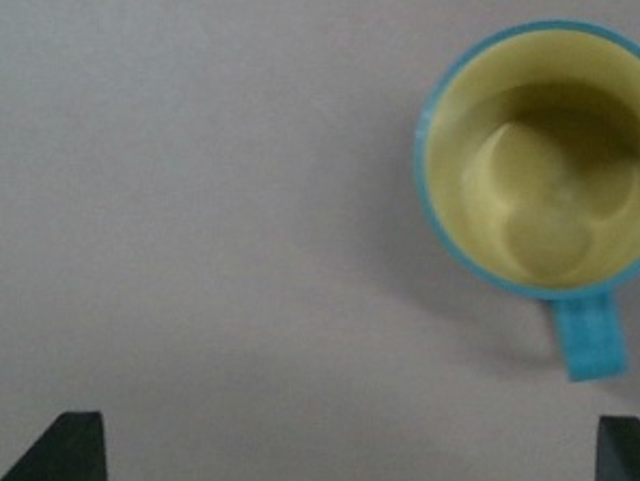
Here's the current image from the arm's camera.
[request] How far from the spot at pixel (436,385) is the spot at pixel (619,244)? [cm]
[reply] 9.1 cm
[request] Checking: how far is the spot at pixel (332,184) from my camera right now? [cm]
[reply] 35.7 cm
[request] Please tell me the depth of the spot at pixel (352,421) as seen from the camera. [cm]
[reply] 34.6 cm
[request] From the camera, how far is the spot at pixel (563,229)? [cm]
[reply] 32.5 cm
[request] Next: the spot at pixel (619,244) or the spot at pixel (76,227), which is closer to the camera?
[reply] the spot at pixel (619,244)
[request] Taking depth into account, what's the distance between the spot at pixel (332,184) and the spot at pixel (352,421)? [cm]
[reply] 9.7 cm
